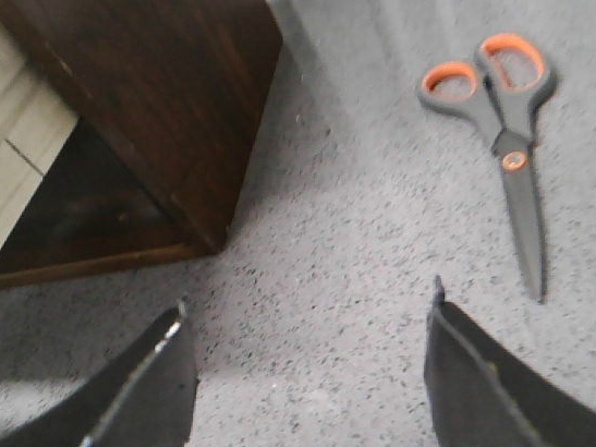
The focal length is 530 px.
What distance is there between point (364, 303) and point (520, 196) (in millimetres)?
94

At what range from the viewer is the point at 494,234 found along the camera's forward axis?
26.5 cm

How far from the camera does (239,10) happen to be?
41.3cm

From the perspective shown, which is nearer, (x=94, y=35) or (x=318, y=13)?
(x=94, y=35)

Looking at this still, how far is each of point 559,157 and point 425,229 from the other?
0.259 feet

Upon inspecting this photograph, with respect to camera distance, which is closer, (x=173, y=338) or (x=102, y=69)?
(x=173, y=338)

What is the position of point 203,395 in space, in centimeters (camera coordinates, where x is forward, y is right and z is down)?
(27.7, -4.8, 8.7)

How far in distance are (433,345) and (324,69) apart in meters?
0.355

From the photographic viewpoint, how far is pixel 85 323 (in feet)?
1.151

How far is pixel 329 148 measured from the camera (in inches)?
14.18

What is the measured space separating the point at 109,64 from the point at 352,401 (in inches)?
7.83

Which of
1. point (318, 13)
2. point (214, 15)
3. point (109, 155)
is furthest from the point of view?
point (318, 13)

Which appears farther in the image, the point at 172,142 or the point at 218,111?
the point at 218,111

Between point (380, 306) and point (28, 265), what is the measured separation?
0.253 meters

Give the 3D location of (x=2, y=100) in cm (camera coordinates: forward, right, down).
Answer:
(22.7, -12.4, -5.2)

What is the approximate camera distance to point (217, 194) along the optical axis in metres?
0.340

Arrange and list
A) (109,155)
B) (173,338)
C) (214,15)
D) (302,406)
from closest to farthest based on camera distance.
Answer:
(173,338) < (302,406) < (109,155) < (214,15)

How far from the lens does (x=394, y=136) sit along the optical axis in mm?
341

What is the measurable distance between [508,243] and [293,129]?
0.187 m

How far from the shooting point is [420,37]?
0.402 m

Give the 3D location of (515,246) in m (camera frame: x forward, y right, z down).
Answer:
(0.252, 0.103, 0.011)

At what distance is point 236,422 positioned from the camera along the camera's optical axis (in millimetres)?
259

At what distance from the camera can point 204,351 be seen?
29.5cm
